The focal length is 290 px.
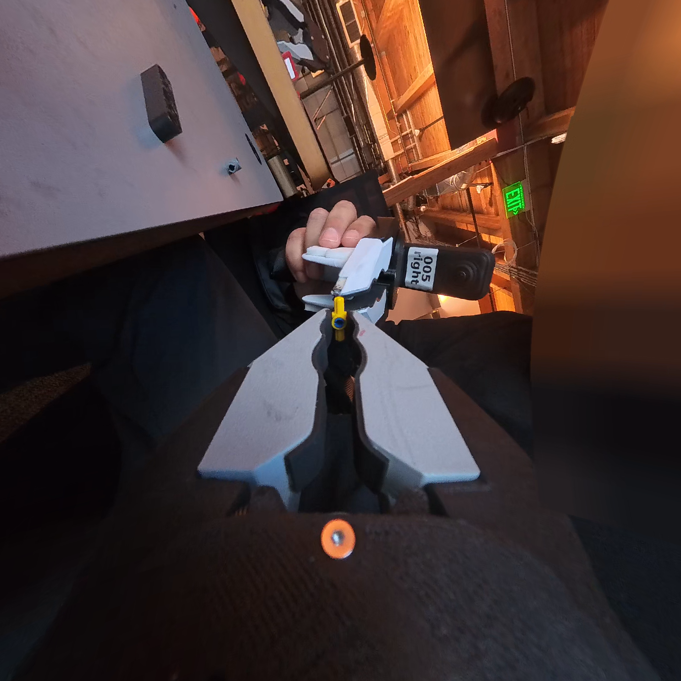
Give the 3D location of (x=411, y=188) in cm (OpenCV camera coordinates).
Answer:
(87.1, -186.6, 351.7)

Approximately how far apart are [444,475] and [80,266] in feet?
0.323

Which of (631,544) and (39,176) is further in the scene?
(631,544)

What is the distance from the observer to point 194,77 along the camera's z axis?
0.209 metres

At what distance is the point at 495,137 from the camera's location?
3.358m

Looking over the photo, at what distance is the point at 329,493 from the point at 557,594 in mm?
206

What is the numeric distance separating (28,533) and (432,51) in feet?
14.438

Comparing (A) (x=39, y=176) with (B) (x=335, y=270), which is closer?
(A) (x=39, y=176)

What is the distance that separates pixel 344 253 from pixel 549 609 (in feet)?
0.613

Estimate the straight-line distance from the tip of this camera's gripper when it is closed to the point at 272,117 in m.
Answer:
0.430

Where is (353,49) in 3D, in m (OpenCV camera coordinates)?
(0.212, -4.751, 4.670)

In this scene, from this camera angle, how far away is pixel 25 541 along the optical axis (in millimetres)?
119

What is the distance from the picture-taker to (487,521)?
56mm

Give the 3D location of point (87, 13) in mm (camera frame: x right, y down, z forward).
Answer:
(-85, -110, 96)

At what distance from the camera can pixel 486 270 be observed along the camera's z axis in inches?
9.71

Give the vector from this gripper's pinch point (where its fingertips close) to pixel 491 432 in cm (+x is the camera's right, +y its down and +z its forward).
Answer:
(3.9, 3.9, -7.9)

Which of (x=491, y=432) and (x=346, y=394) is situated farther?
(x=346, y=394)

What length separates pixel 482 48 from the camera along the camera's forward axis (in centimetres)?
298.6

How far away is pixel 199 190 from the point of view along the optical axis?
12.5 centimetres

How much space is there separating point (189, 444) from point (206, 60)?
1.325 ft

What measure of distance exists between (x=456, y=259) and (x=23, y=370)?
0.309 metres

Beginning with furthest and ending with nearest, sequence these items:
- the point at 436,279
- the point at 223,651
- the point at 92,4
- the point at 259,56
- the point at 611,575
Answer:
the point at 259,56 → the point at 436,279 → the point at 611,575 → the point at 92,4 → the point at 223,651

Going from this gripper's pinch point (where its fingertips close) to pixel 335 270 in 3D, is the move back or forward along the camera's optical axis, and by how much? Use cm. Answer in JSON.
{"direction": "forward", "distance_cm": 9.5}

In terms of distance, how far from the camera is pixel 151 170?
93mm

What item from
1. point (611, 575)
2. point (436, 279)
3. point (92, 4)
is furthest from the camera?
point (436, 279)

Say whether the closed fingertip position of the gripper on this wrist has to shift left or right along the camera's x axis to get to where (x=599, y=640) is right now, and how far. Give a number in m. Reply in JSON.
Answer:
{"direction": "right", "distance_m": 0.039}

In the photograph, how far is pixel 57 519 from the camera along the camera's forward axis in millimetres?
131
